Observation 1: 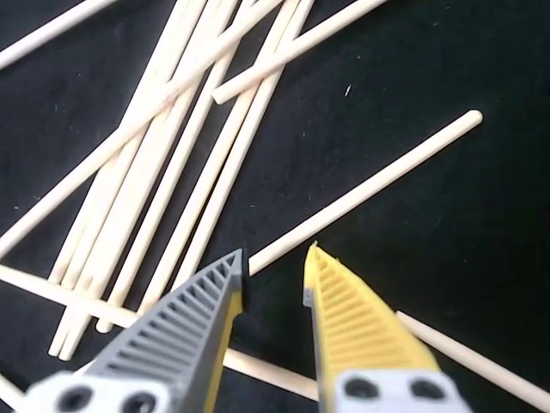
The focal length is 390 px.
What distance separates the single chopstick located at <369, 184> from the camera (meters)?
0.144
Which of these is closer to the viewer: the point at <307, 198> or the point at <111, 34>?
point at <307, 198>
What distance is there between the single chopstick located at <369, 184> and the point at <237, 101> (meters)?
0.060
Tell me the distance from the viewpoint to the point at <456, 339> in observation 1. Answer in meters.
0.131
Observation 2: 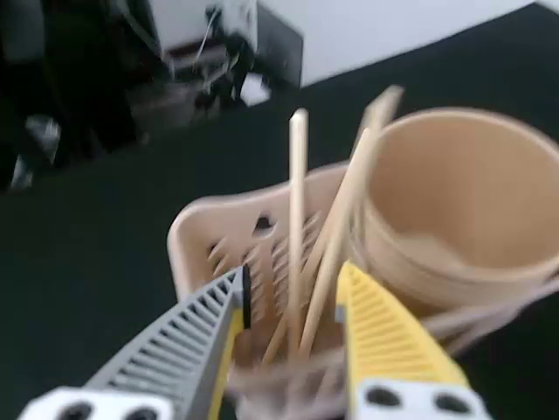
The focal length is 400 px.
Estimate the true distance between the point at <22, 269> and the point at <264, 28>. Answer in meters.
1.318
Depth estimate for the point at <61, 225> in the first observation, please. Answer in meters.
0.163
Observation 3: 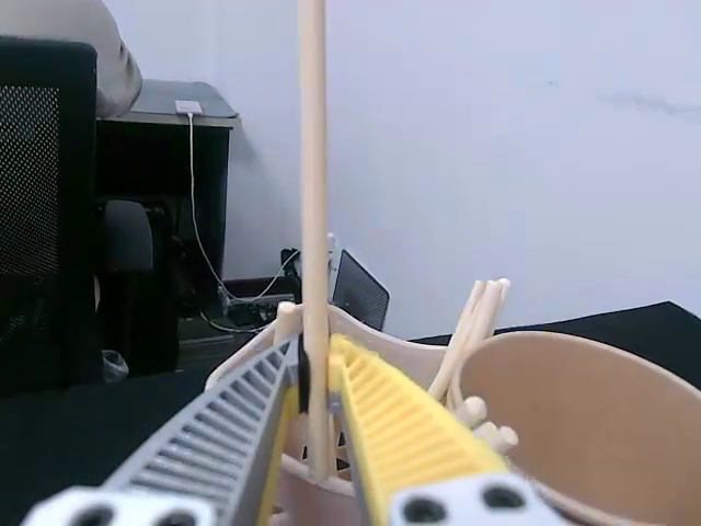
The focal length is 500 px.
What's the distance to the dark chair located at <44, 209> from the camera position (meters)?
0.518
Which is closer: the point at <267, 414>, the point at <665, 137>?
point at <267, 414>
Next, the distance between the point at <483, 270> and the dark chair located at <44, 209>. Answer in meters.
0.709
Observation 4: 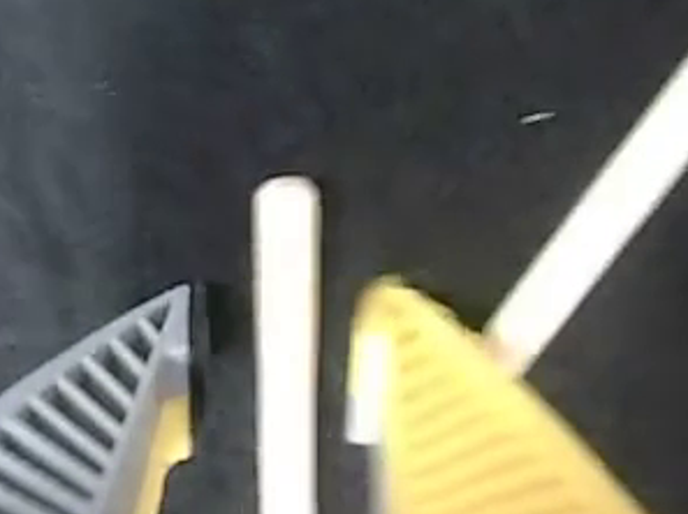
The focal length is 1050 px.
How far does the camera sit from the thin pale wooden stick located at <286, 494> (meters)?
0.133
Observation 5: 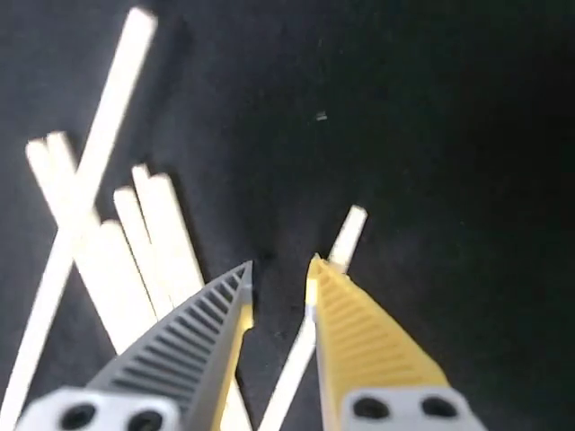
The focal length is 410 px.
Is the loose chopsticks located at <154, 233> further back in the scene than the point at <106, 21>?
Yes
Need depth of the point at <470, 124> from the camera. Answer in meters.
0.110
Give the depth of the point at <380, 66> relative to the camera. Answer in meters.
0.104
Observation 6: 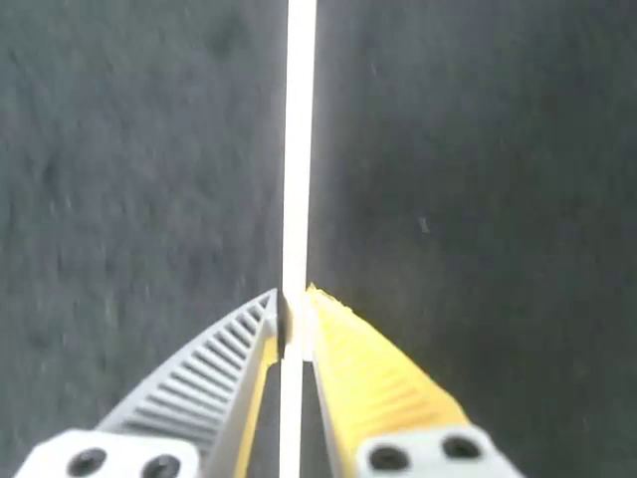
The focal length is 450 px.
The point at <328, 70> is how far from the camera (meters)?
0.141
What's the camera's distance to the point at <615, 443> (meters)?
0.191
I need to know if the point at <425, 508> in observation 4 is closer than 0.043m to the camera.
No
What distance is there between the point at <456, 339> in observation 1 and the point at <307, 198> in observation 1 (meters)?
0.069
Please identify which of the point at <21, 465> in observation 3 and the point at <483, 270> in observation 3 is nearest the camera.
point at <21, 465> in observation 3
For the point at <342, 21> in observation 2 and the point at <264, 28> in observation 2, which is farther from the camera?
point at <264, 28> in observation 2
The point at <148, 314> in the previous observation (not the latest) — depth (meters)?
0.135
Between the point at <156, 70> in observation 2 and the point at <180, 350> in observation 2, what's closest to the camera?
point at <180, 350> in observation 2
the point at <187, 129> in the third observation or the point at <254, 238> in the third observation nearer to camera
point at <187, 129> in the third observation
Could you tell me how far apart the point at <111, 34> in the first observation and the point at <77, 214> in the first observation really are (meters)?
0.081
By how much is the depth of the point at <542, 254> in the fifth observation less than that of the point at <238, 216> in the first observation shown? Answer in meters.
0.026
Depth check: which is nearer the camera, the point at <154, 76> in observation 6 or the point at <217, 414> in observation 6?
point at <217, 414> in observation 6
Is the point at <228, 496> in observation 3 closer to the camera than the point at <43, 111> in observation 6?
Yes
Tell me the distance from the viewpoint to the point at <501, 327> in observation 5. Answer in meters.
0.137
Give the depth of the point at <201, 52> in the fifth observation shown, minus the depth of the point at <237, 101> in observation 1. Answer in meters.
-0.052
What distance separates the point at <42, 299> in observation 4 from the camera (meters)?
0.119
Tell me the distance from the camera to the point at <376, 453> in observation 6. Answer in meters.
0.073
